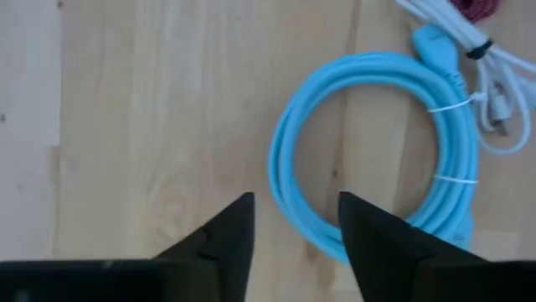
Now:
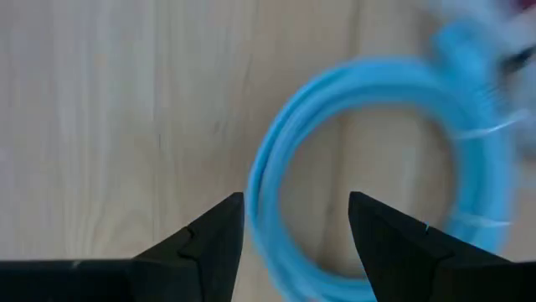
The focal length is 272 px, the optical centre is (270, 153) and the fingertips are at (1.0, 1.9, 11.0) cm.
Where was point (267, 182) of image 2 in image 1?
[283, 154]
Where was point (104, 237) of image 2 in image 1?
[156, 188]
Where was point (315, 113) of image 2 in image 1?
[320, 91]
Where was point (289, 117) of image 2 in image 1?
[301, 96]
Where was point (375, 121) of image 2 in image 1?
[369, 98]
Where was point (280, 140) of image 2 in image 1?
[293, 116]
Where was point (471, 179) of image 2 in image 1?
[447, 144]
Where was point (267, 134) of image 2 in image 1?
[284, 111]
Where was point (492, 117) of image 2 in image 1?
[460, 94]
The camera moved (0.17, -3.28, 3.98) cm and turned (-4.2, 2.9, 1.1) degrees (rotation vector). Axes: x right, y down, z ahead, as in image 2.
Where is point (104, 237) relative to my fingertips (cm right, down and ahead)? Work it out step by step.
Match in image 1: (156, 188)
Lens distortion: small
Corrected for the turn = (156, 188) rotated by (4.2, -2.9, -1.1) degrees = (141, 171)
Parallax in y = 171 − 237 = -66 px
Pixels from centre = 171 − 153 = 18 px
Depth = (focal length × move down − pixels from centre × move ahead) / parallax = (272 × (-3.28) − 18 × 3.98) / (-66) = (-892.16 − 71.64) / (-66) = -963.8 / (-66) = 14.6 cm
Right of the camera = (x − centre x) × depth / focal length = (104 − 270) × 14.6 / 272 = -8.9 cm
Down from the camera = (y − centre y) × depth / focal length = (237 − 153) × 14.6 / 272 = 4.5 cm
From the fingertips = (right, down, depth) − fingertips = (-8.9, 4.5, 14.6) − (1.0, 1.9, 11.0) = (-9.9, 2.6, 3.6) cm
Between the fingers? no
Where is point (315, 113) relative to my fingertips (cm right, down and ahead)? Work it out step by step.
Match in image 1: (320, 91)
Lens distortion: small
Corrected for the turn = (320, 91) rotated by (4.2, -2.9, -1.1) degrees = (305, 69)
Parallax in y = 69 − 113 = -44 px
Pixels from centre = 69 − 153 = -84 px
Depth = (focal length × move down − pixels from centre × move ahead) / parallax = (272 × (-3.28) − (-84) × 3.98) / (-44) = (-892.16 − (-334.32)) / (-44) = -557.84 / (-44) = 12.7 cm
Right of the camera = (x − centre x) × depth / focal length = (315 − 270) × 12.7 / 272 = 2.1 cm
Down from the camera = (y − centre y) × depth / focal length = (113 − 153) × 12.7 / 272 = -1.9 cm
From the fingertips = (right, down, depth) − fingertips = (2.1, -1.9, 12.7) − (1.0, 1.9, 11.0) = (1.1, -3.8, 1.7) cm
Between the fingers? no
